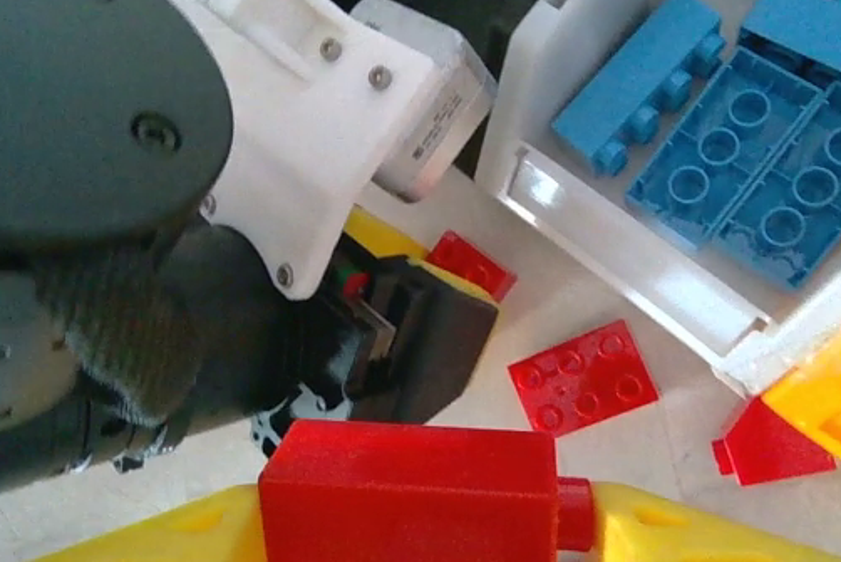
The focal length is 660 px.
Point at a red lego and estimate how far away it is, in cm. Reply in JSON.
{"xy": [593, 378], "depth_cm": 24.6}
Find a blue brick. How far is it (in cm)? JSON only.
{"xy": [679, 44], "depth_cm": 22.3}
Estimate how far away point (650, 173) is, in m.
0.234
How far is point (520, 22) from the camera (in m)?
0.199
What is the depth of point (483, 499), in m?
0.077
